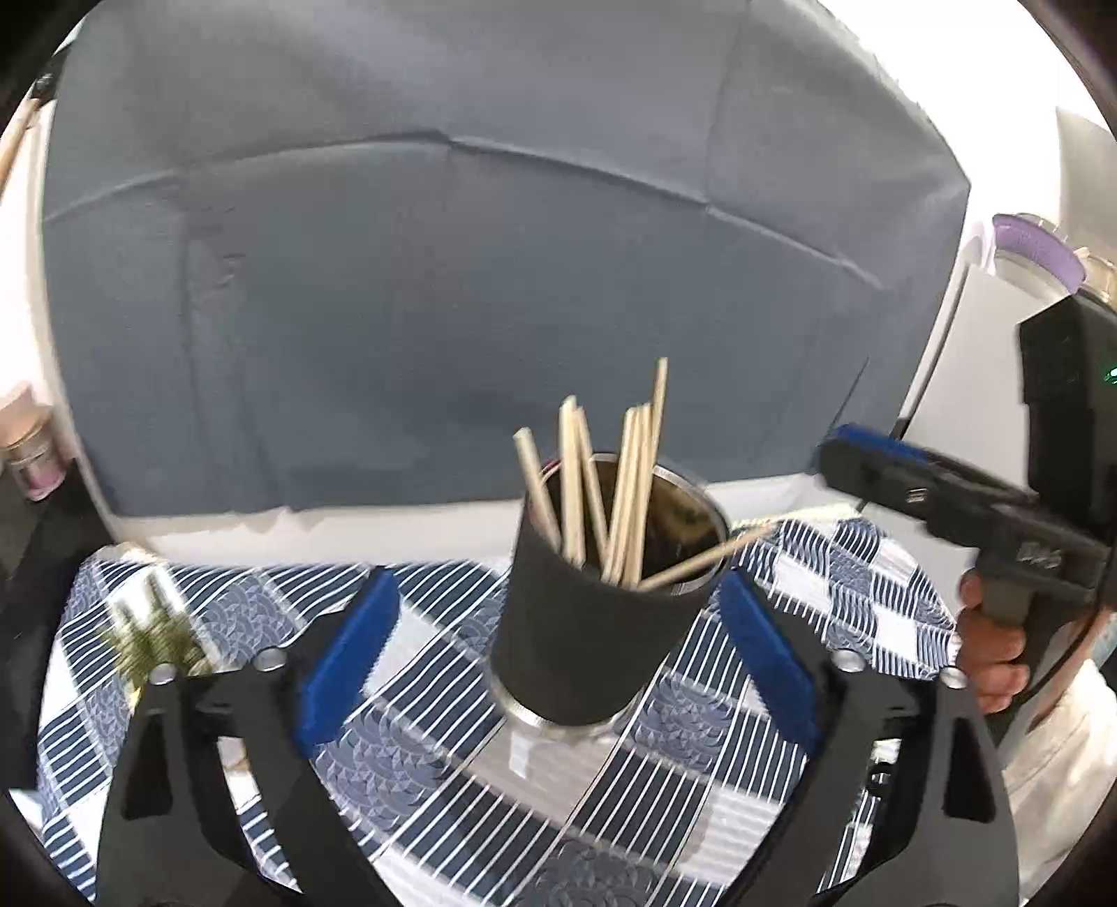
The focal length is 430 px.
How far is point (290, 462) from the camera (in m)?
0.318
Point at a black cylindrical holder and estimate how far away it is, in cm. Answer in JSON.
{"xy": [579, 644], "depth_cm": 18.6}
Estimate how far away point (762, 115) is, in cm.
25.7
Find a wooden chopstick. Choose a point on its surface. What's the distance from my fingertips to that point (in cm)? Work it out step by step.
Where the fingertips would meet: pixel (556, 567), depth ≈ 13.1 cm
Wooden chopstick: pixel (591, 476), depth ≈ 23.4 cm
Ahead = object depth − fingertip depth = 23.4 − 13.1 = 10.3 cm
Right of the fingertips ≈ 1.9 cm
Down from the fingertips ≈ -2.3 cm
Total distance = √(ahead² + right² + down²) = √(10.3² + 1.9² + (-2.3)²) = 10.7 cm
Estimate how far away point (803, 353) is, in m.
0.436
